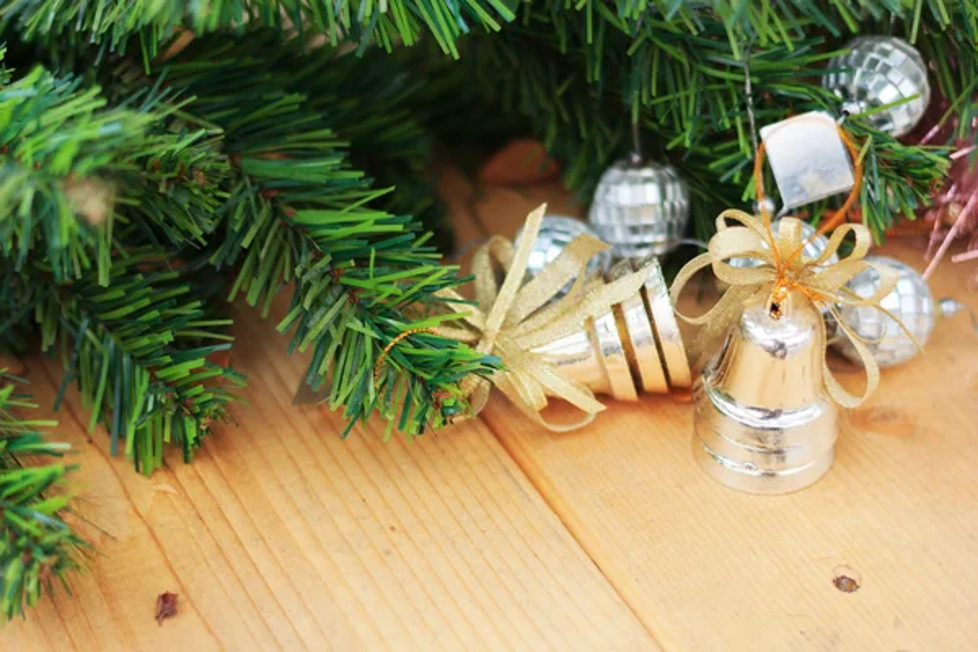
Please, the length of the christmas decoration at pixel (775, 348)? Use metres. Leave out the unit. 0.097
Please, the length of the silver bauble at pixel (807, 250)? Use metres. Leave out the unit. 0.028
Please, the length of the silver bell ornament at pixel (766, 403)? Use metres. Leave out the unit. 0.053
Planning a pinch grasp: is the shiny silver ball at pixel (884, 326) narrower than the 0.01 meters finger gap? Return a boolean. false
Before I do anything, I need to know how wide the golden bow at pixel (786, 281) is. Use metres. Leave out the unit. 0.057
